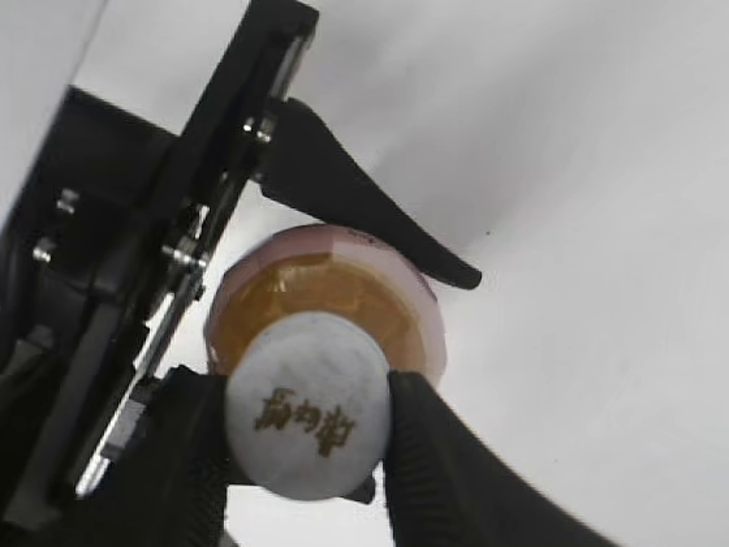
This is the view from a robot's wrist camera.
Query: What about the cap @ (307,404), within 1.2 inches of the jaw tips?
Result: yes
